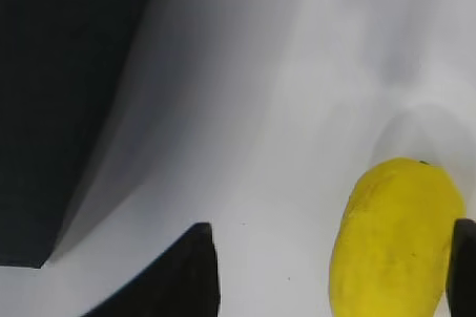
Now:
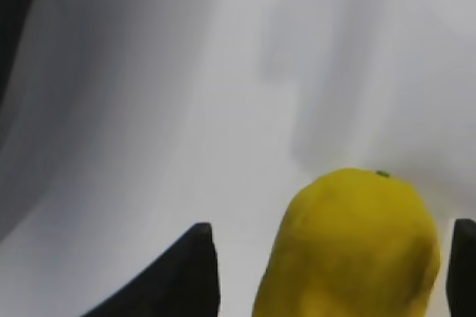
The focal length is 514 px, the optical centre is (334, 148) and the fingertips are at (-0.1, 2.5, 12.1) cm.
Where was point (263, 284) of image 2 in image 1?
[339, 235]
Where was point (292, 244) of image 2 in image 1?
[358, 211]
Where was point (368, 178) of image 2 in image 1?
[413, 166]
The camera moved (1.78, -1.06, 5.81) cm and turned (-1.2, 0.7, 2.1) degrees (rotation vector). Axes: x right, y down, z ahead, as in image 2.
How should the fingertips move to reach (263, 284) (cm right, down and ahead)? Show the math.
In image 1: (339, 235)
Lens distortion: small
Without the rotation = (339, 235) rotated by (1.2, -0.7, -2.1) degrees = (336, 224)
Disparity in x = 336 - 263 = 73 px
Pixels from centre = 336 - 334 = 2 px
Depth = (focal length * move right - pixels from centre * move ahead) / disparity = (514 * 1.78 - 2 * 5.81) / 73 = (914.92 - 11.62) / 73 = 903.3 / 73 = 12.4 cm
Right of the camera = (x - centre x) * depth / focal length = (263 - 334) * 12.4 / 514 = -1.7 cm
Down from the camera = (y - centre y) * depth / focal length = (284 - 148) * 12.4 / 514 = 3.3 cm
From the fingertips = (right, down, depth) - fingertips = (-1.7, 3.3, 12.4) - (-0.1, 2.5, 12.1) = (-1.6, 0.8, 0.3) cm
If I closed now, would that point be between the fingertips? yes
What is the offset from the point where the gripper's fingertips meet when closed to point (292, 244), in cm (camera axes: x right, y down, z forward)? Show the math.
In image 1: (358, 211)
Lens distortion: small
Without the rotation = (358, 211) rotated by (1.2, -0.7, -2.1) degrees = (354, 199)
Disparity in x = 354 - 292 = 62 px
Pixels from centre = 354 - 334 = 20 px
Depth = (focal length * move right - pixels from centre * move ahead) / disparity = (514 * 1.78 - 20 * 5.81) / 62 = (914.92 - 116.2) / 62 = 798.72 / 62 = 12.9 cm
Right of the camera = (x - centre x) * depth / focal length = (292 - 334) * 12.9 / 514 = -1.1 cm
Down from the camera = (y - centre y) * depth / focal length = (244 - 148) * 12.9 / 514 = 2.4 cm
From the fingertips = (right, down, depth) - fingertips = (-1.1, 2.4, 12.9) - (-0.1, 2.5, 12.1) = (-1.0, -0.1, 0.8) cm
If I closed now, would that point be between the fingertips? maybe
